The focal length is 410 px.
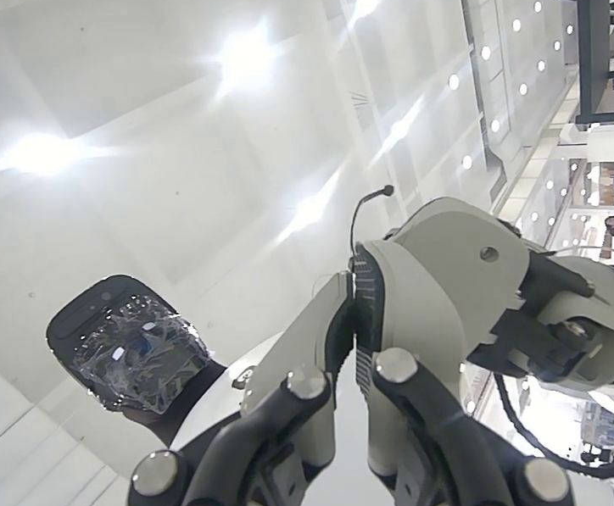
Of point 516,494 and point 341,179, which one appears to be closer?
point 516,494

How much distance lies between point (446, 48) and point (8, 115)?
479.9 centimetres

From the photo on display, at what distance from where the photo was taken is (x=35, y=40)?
2.823 meters

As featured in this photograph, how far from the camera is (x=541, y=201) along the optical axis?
573.5 cm

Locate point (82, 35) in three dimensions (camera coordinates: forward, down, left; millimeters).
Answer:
(2979, -1550, 1566)

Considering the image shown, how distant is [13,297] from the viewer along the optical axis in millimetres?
3170

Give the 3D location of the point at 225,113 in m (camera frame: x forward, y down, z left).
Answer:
(3.701, -1.250, 0.667)

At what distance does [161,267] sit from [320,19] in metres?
2.834

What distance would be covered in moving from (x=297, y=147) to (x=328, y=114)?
51.7 centimetres

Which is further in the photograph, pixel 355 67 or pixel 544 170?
pixel 544 170

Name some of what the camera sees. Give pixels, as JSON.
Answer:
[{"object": "zip tie", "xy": [387, 191]}]

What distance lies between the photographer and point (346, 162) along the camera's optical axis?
14.783ft

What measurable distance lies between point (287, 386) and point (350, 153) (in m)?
4.607

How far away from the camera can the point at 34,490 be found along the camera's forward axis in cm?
347.9

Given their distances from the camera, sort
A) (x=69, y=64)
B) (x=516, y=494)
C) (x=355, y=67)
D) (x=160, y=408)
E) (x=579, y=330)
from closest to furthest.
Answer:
1. (x=516, y=494)
2. (x=579, y=330)
3. (x=160, y=408)
4. (x=69, y=64)
5. (x=355, y=67)

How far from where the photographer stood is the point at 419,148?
203.26 inches

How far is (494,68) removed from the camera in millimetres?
5700

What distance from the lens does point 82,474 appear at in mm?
3679
